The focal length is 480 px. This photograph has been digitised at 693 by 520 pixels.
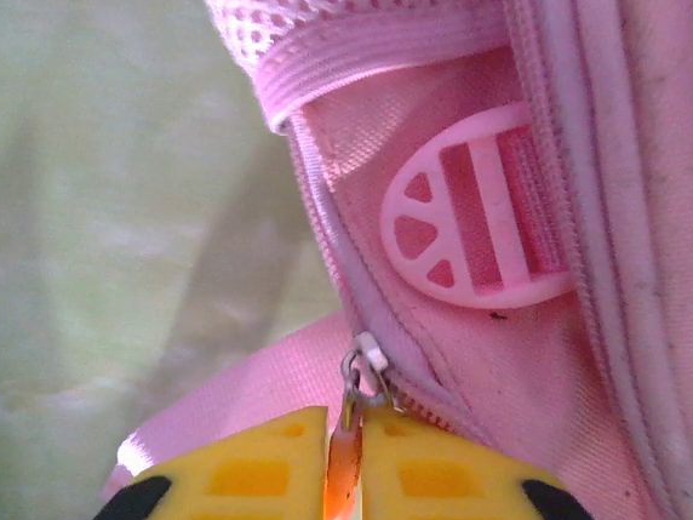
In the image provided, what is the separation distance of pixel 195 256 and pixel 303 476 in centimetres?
7.4

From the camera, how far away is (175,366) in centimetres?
12.9

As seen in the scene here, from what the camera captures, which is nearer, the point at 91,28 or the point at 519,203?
the point at 519,203

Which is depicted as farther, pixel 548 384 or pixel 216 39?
pixel 216 39

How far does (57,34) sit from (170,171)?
0.047m

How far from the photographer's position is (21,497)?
0.142m

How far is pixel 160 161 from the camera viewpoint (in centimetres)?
12.1

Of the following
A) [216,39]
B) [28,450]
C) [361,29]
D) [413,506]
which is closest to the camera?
[413,506]

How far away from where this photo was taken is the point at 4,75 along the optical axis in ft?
0.412

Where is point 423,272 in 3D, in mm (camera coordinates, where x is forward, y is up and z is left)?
(91, -2, -15)

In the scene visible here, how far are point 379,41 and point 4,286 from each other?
12.6 cm

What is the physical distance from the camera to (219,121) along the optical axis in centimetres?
11.7

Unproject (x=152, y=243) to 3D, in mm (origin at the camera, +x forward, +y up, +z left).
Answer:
(125, 5, 52)

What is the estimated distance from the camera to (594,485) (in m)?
0.091

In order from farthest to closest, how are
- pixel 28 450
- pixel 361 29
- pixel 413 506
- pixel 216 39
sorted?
1. pixel 28 450
2. pixel 216 39
3. pixel 361 29
4. pixel 413 506

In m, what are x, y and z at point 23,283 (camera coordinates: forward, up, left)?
(0.134, -0.007, 0.092)

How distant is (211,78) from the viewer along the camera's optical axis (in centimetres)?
11.6

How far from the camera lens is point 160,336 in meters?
0.129

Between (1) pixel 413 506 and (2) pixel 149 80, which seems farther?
(2) pixel 149 80

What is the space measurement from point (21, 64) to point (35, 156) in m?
0.025

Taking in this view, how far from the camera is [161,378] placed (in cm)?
13.1

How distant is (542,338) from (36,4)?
0.148 m

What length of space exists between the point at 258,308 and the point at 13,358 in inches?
3.06
